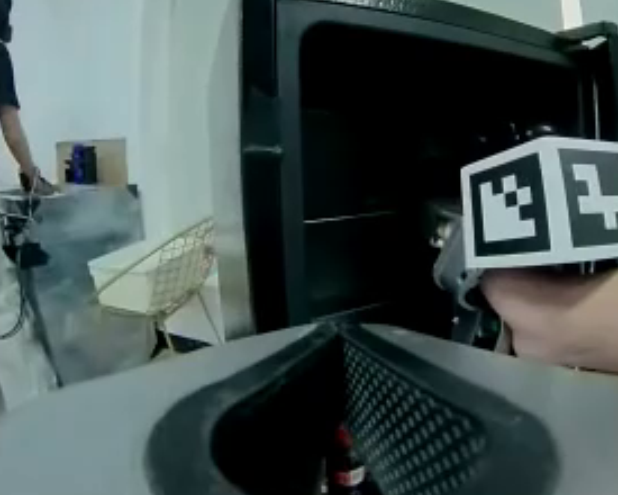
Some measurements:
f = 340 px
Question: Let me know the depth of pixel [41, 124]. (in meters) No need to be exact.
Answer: Approximately 1.48 m.

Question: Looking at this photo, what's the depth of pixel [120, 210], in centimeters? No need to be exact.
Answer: Approximately 127 cm.

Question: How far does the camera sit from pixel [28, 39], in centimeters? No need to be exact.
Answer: Approximately 140 cm.

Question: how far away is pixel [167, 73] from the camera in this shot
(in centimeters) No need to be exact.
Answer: Approximately 136 cm.

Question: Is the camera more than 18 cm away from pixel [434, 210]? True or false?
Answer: True.

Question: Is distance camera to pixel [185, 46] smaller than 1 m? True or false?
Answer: False.

